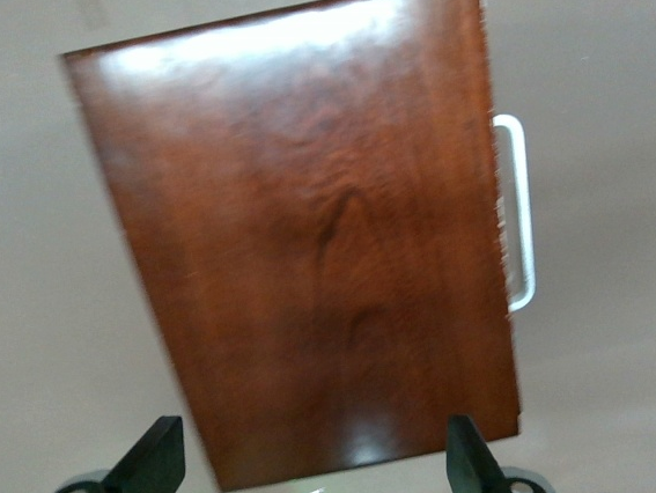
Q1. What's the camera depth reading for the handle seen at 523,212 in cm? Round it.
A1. 52 cm

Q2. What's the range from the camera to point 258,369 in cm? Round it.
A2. 34 cm

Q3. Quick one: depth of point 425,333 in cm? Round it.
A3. 33 cm

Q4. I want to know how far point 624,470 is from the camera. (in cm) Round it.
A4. 63 cm

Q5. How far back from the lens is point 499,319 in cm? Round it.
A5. 33 cm

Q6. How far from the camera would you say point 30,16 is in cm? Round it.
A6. 46 cm

